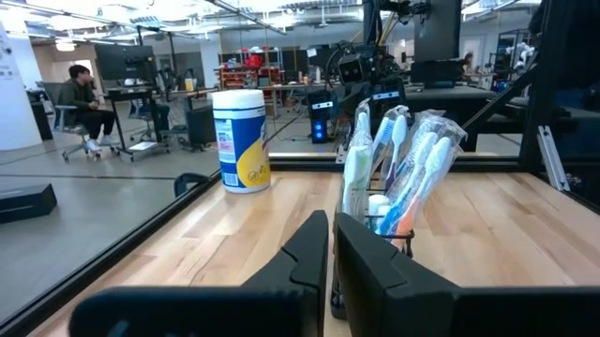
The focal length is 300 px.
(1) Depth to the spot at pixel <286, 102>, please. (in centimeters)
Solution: Looks like 519.4 centimeters.
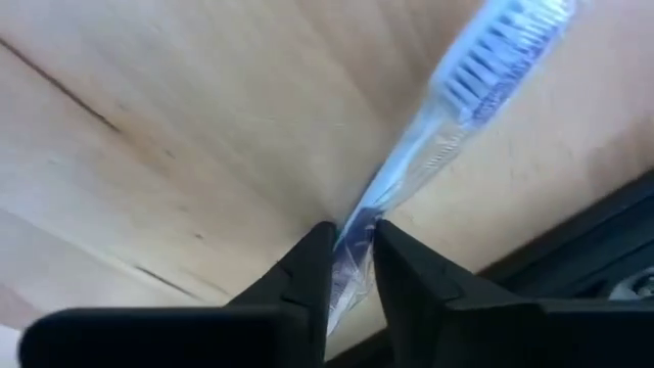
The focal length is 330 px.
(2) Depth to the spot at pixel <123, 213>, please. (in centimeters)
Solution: Looks like 10.2 centimeters.
